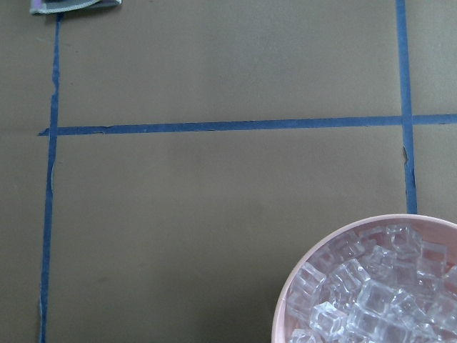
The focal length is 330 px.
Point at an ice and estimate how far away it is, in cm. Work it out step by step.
Pixel: (375, 298)
Edge pixels: (361, 290), (390, 303)
Size in pixels = sqrt((390 - 361)^2 + (303 - 290)^2) = 32 px
Real size ≈ 2.6 cm
Depth = focal length * real size / size in pixels = 330 * 2.6 / 32 = 26.8 cm
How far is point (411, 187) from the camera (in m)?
0.35
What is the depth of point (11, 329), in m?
0.38
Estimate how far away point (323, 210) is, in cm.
35.4
